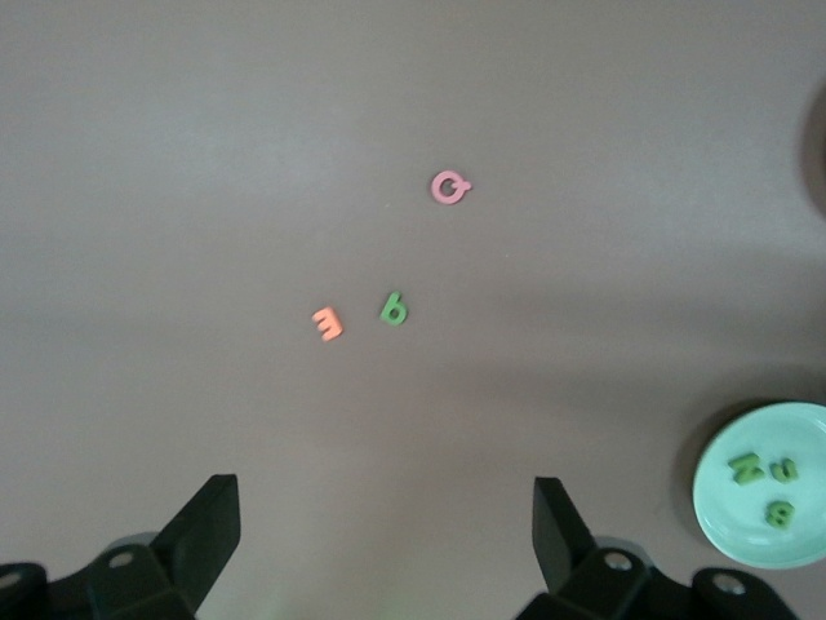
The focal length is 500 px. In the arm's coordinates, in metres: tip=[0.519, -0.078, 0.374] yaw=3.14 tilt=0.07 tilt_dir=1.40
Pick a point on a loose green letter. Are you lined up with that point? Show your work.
Loose green letter: pixel (394, 309)
Where the gripper would land: (411, 318)
Offset right in the image ≈ -0.018 m
Offset up in the image ≈ 0.011 m
Image right, in the arm's axes = (cos(yaw), sin(yaw)) = (cos(3.14), sin(3.14)) = (-1.000, 0.002)
Image up, in the arm's axes = (-sin(yaw), cos(yaw)) = (-0.002, -1.000)
Move = offset right * image right + offset up * image up = -0.018 * (-1.000, 0.002) + 0.011 * (-0.002, -1.000) = (0.018, -0.011) m
Target = tip + move = (0.519, -0.078) + (0.018, -0.011) = (0.537, -0.089) m
Length of the move = sqrt(0.018^2 + (-0.011)^2) = 0.021 m
Lined up (within 0.02 m)? 0.021 >= 0.02, so no
